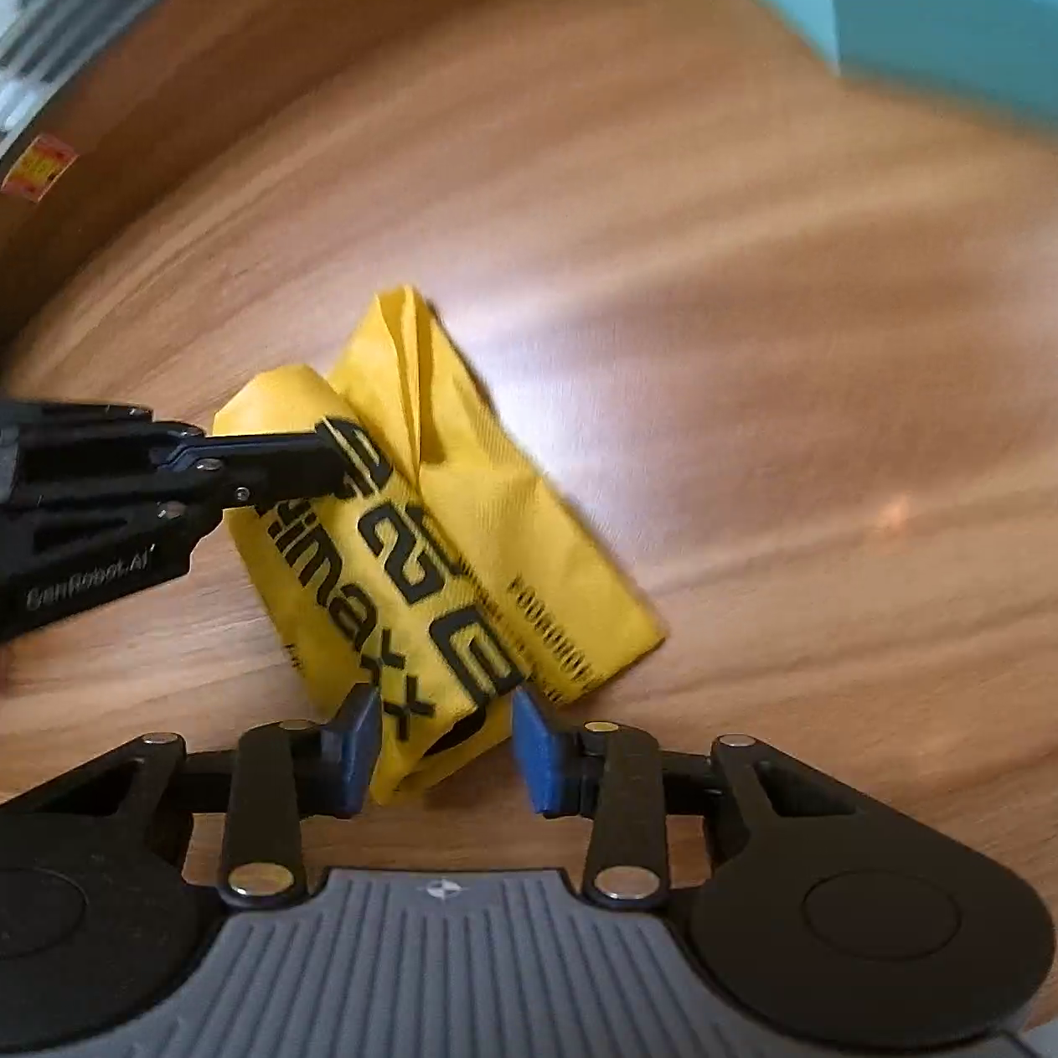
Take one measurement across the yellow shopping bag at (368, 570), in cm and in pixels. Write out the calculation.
Physical size ~ 9.8 cm
Endpoints: (278, 630), (530, 463)
Size in pixels = sqrt((530 - 278)**2 + (630 - 463)**2) = 302 px
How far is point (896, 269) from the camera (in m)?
0.180
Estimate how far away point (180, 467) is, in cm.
14.4
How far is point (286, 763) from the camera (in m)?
0.086
